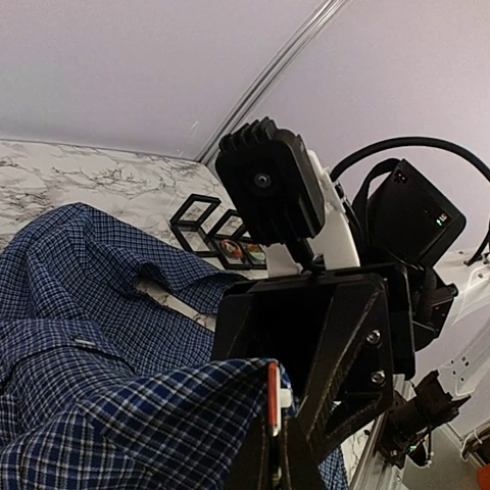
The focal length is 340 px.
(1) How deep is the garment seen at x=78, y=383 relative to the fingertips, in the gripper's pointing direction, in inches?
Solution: ~1.9 inches
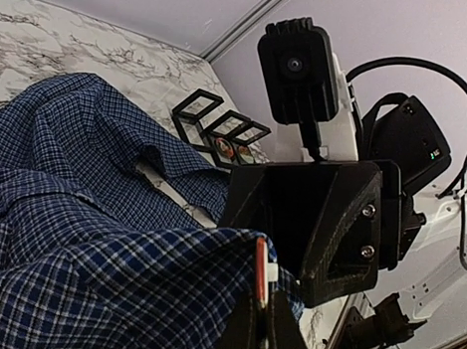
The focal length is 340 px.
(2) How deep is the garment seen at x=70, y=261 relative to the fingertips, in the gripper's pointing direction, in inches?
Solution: ~0.8 inches
